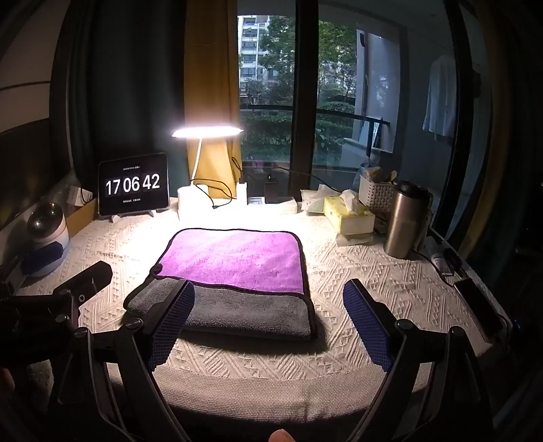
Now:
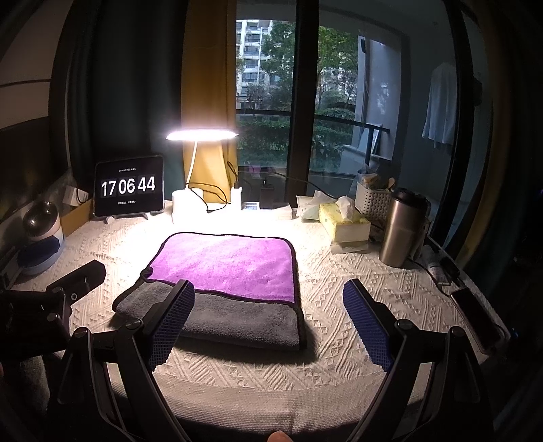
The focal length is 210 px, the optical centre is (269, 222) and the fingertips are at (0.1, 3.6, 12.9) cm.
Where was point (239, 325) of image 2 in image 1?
[252, 318]
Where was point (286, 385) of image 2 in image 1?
[300, 374]
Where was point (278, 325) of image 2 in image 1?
[290, 316]
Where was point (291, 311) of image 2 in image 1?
[301, 302]
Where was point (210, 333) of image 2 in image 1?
[223, 326]
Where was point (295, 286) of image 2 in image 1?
[303, 278]
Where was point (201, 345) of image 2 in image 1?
[215, 338]
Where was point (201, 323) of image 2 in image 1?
[213, 317]
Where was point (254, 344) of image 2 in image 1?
[267, 335]
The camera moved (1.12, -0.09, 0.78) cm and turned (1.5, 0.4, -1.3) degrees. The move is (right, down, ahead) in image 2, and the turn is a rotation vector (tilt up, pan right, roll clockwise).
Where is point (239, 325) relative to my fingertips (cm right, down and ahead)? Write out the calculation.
In image 1: (252, 318)
Lens distortion: small
Corrected for the turn = (252, 318) rotated by (-1.5, -0.4, 1.3) degrees = (248, 324)
Parallax in x = 248 - 239 = 9 px, too small to triangulate
Estimated depth ≈ 25.9 cm
Right of the camera ≈ -4.0 cm
Down from the camera ≈ 14.1 cm
From the fingertips = (right, down, depth) - fingertips = (-4.0, 14.1, 25.9) - (0.1, 3.6, 12.9) = (-4.1, 10.5, 13.0) cm
Would closing now pinch that exact spot? no
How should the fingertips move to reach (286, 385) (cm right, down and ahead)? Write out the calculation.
In image 1: (300, 374)
Lens distortion: too large to triangulate
Estimated depth ≈ 19.7 cm
Right of the camera ≈ 2.2 cm
Down from the camera ≈ 19.8 cm
From the fingertips = (right, down, depth) - fingertips = (2.2, 19.8, 19.7) - (0.1, 3.6, 12.9) = (2.1, 16.2, 6.8) cm
Would closing now pinch that exact spot? no
